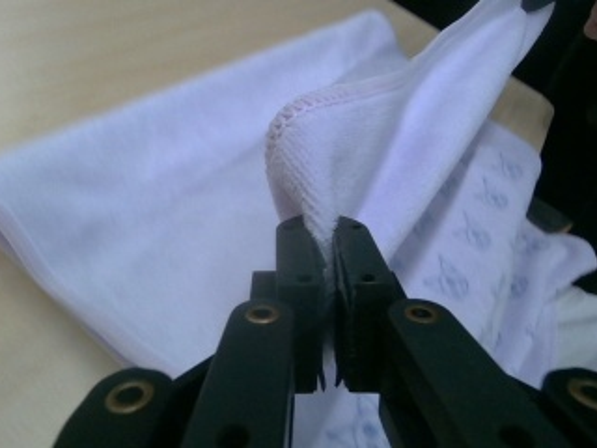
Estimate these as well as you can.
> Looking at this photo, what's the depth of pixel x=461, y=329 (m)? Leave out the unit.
0.067
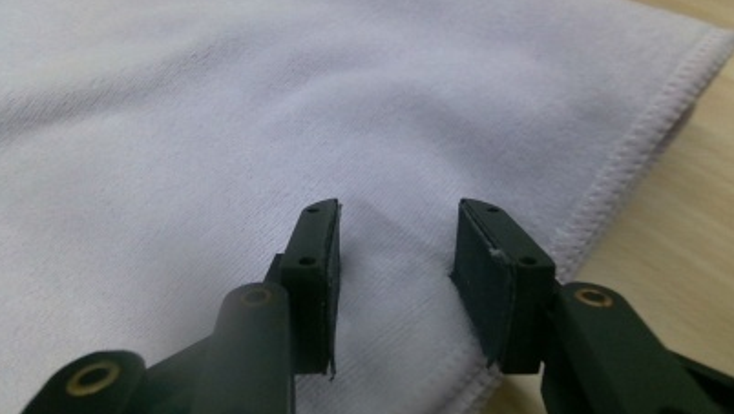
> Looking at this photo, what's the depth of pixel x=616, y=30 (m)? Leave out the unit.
0.131
